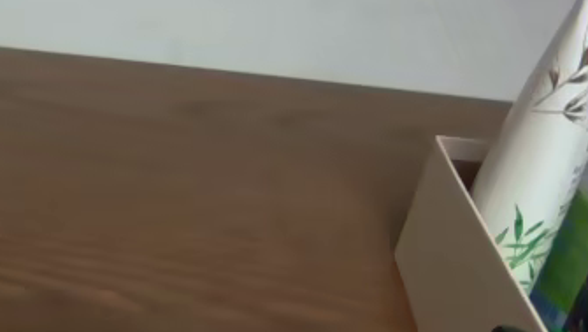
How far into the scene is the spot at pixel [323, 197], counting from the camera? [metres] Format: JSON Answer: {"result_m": 0.442}
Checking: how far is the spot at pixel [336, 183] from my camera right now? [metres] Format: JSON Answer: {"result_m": 0.462}
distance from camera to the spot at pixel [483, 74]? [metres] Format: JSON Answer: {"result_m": 0.641}
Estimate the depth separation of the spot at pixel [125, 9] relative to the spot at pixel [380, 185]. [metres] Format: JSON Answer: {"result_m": 0.103}
